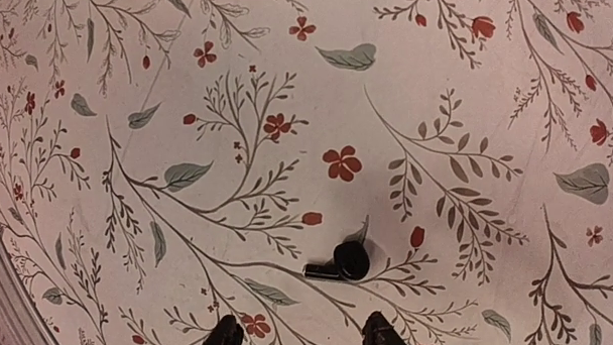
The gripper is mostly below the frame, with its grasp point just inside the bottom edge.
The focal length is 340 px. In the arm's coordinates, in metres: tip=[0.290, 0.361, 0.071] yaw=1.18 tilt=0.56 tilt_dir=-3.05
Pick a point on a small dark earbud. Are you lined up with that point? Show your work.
Small dark earbud: at (350, 265)
Spot straight below the gripper: (335, 273)
Error right in the image ≈ 0.007 m
Error up in the image ≈ 0.006 m
Image right, in the arm's axes = (cos(yaw), sin(yaw)) = (cos(1.18), sin(1.18)) = (0.381, 0.925)
Image up, in the arm's axes = (-sin(yaw), cos(yaw)) = (-0.925, 0.381)
Move = error right * image right + error up * image up = 0.007 * (0.381, 0.925) + 0.006 * (-0.925, 0.381) = (-0.003, 0.009) m
Goal = tip + move = (0.290, 0.361) + (-0.003, 0.009) = (0.287, 0.370) m
Distance to move = sqrt((-0.003)^2 + 0.009^2) = 0.009 m
Lined up (within 0.02 m)? 0.009 < 0.02, so yes
